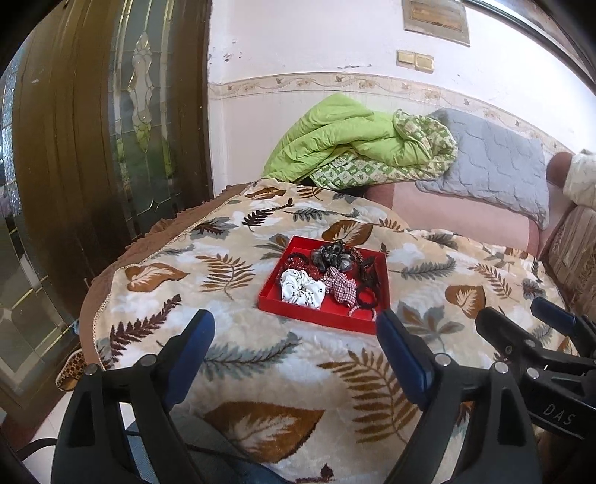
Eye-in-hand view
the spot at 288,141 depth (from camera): 92.7cm
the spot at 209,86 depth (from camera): 94.2cm
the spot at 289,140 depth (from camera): 92.4cm
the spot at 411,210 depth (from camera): 71.9cm
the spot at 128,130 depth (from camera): 65.0cm
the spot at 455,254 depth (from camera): 59.7cm
